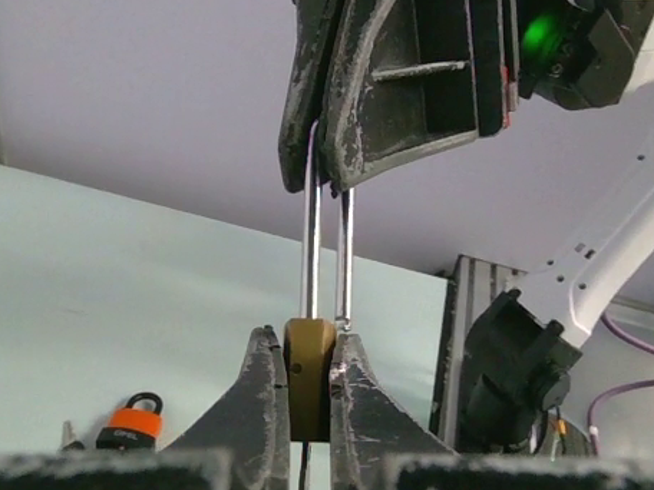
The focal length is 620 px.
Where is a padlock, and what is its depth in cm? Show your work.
Location: (135, 424)
Opposite edges: (109, 421), (161, 421)
Size in pixels = 161 − 109 = 52 px
True size ≈ 4.2 cm
Depth = focal length × true size ÷ size in pixels = 620 × 4.2 ÷ 52 = 50.1 cm
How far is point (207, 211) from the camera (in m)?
0.91
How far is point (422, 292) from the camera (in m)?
0.78
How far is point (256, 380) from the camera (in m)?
0.11
